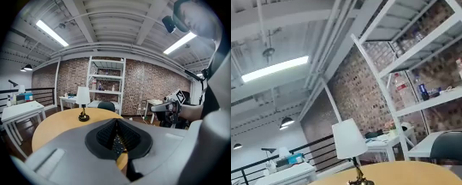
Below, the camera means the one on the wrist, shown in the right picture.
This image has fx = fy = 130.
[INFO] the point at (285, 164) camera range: 1.65 m
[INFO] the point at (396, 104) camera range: 2.33 m
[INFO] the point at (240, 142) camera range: 3.44 m
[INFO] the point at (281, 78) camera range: 3.28 m
